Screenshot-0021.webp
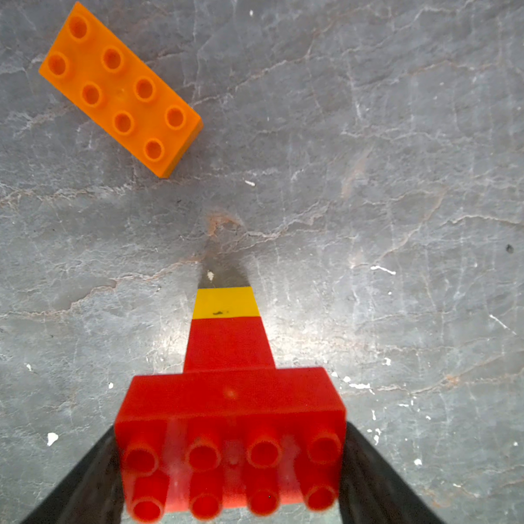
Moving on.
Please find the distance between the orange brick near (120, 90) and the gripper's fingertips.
The gap from the gripper tips to the orange brick near (120, 90) is around 5.3 in.
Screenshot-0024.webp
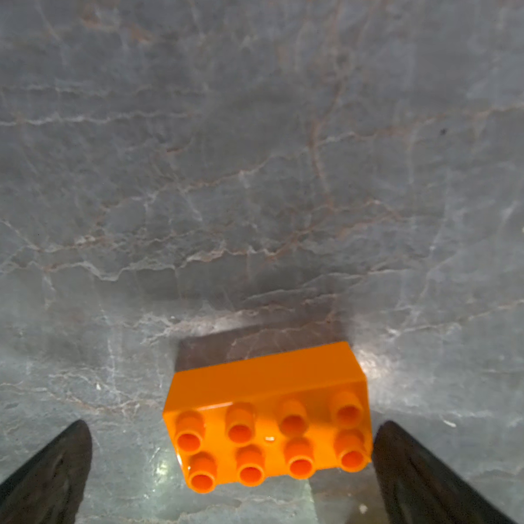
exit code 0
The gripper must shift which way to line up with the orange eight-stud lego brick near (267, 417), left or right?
Relative to my fingers, the orange eight-stud lego brick near (267, 417) is on my right.
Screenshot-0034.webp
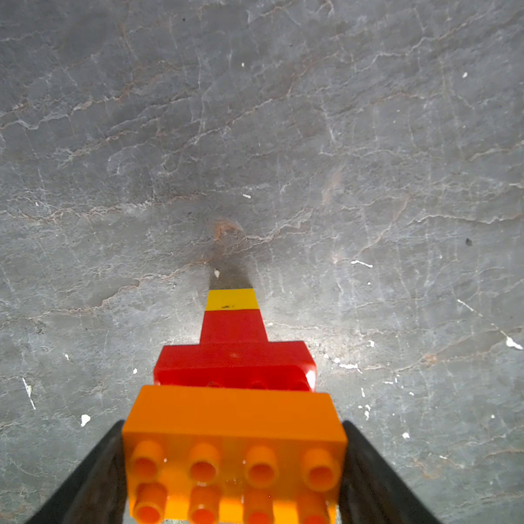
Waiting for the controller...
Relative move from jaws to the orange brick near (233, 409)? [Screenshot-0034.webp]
The hand-frame displacement from the fingertips to the orange brick near (233, 409) is 0.0 in to the left, 0.5 in up and 0.1 in back.
